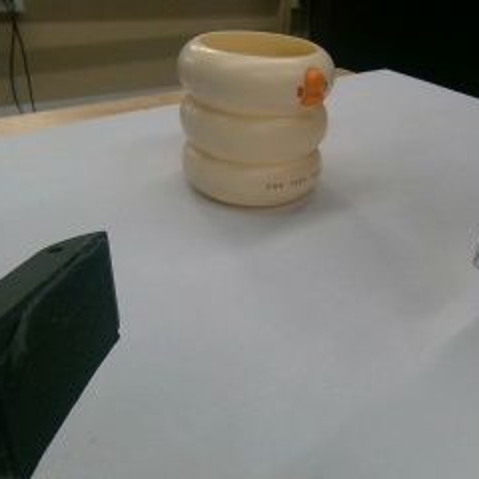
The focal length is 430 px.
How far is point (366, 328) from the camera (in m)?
0.218
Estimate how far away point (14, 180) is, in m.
0.309
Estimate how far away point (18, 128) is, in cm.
42.7
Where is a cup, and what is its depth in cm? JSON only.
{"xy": [256, 74], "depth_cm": 24.8}
